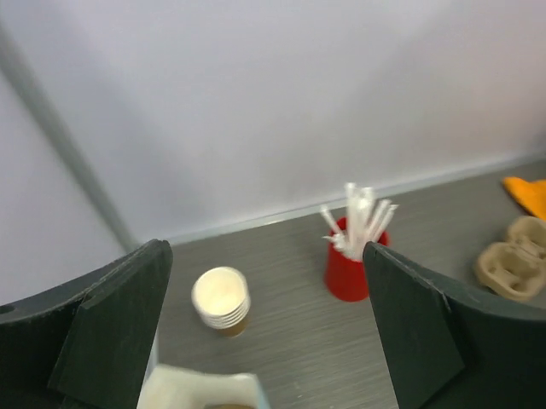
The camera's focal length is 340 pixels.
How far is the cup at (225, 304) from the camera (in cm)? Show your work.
Real size ~ 10.7 cm
Opposite edges: (208, 270), (236, 326)
Size in the image = sqrt((236 - 208)**2 + (326 - 270)**2) = 63 px
Distance from the camera = focal length * real size / size in the image = 340 * 10.7 / 63 = 57.7 cm
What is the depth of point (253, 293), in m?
0.706
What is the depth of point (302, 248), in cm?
77.5
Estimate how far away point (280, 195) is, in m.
0.825
